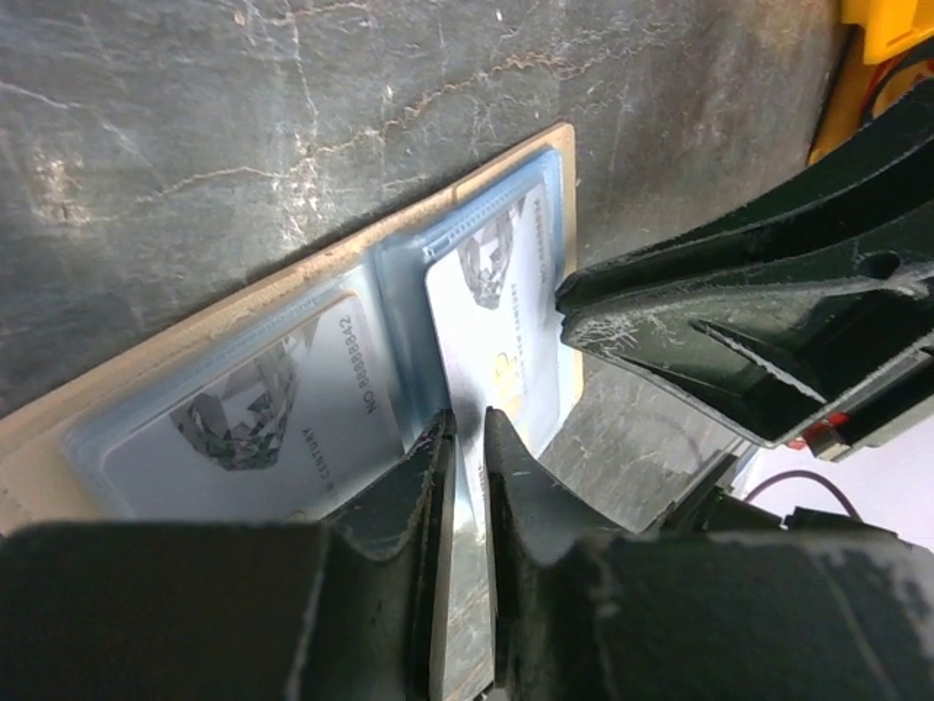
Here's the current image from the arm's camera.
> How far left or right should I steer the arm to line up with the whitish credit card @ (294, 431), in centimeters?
left by 3.5 cm
